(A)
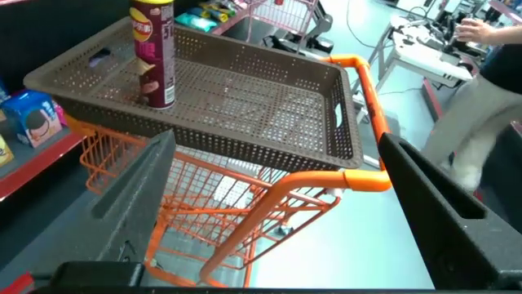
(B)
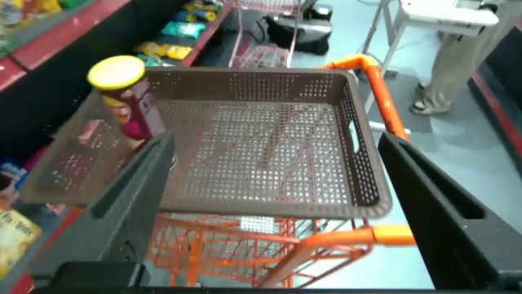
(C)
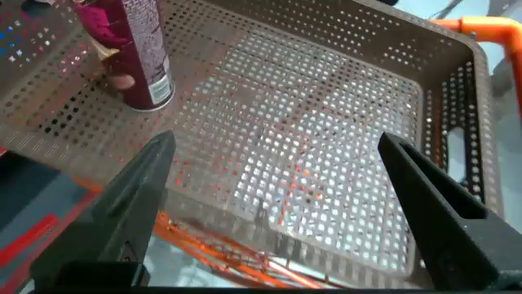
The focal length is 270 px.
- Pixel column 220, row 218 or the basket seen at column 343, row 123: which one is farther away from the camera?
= basket seen at column 343, row 123
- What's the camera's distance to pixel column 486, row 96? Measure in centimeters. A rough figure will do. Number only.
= 32
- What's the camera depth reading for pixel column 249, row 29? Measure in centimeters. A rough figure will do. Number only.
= 42
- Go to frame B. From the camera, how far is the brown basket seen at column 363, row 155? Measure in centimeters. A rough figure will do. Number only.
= 44
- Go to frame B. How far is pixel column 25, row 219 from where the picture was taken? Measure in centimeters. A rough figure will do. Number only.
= 65
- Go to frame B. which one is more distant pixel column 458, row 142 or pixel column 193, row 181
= pixel column 458, row 142
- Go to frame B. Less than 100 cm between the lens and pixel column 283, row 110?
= Yes.
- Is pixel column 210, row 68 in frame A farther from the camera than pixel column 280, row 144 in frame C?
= Yes.
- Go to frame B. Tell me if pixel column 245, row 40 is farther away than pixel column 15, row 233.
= Yes.
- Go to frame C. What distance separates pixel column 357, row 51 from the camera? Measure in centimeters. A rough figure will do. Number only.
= 42
